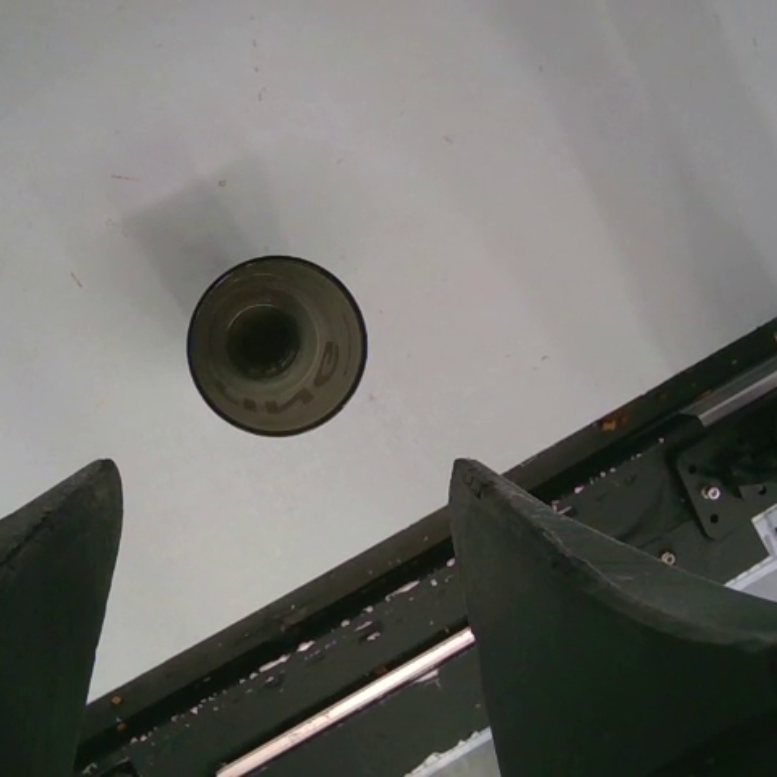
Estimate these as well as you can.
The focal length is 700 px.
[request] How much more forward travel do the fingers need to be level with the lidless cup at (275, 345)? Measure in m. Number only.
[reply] 0.216
